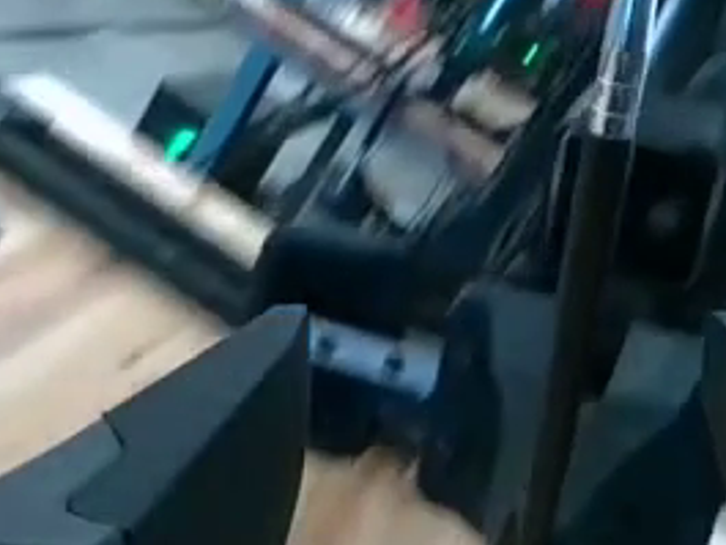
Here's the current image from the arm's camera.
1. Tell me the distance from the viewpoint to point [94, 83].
123.6 inches.
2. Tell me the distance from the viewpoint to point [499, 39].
67.9 inches.
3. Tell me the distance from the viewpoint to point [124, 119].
119.8 inches.
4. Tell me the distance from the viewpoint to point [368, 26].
75.3 inches.
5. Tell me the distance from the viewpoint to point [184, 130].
78.4 inches.
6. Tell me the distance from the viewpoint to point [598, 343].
9.1 inches.
